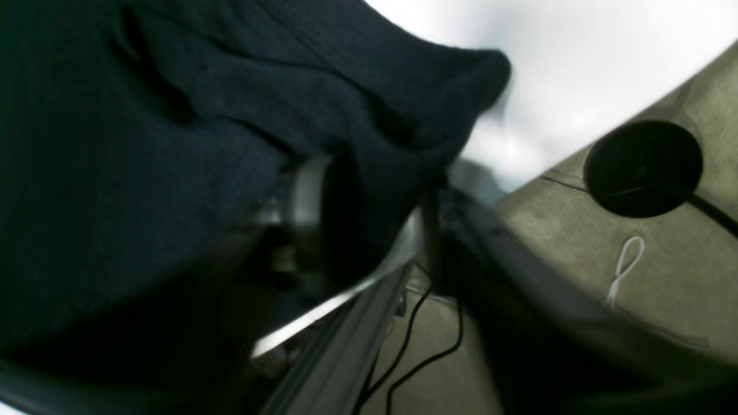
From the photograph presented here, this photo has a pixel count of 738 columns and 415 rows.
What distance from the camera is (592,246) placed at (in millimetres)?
780

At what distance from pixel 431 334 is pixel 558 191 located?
57.5 centimetres

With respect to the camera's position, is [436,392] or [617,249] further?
[436,392]

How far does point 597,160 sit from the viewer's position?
703 mm

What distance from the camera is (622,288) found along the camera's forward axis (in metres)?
0.788

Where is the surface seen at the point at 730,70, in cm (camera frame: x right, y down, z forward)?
(69.5, -26.6, 59.3)

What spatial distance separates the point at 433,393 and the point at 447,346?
0.731 ft

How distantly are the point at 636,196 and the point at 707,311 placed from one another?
35.1 cm

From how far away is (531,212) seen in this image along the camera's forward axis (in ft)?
2.616

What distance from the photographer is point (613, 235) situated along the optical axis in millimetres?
756

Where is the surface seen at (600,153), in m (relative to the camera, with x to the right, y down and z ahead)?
(0.511, -0.121, 0.697)

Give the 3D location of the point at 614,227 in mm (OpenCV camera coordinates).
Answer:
(584, 46, 750)

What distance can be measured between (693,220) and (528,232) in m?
0.335

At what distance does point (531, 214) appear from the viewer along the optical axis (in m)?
0.800

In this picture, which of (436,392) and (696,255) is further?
(436,392)

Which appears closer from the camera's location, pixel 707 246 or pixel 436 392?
pixel 707 246

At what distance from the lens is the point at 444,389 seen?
3.528 feet

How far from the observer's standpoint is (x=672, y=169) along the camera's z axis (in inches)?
26.04

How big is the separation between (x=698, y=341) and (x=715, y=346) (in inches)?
1.51

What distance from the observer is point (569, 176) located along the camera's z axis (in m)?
0.744

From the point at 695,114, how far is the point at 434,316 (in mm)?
788
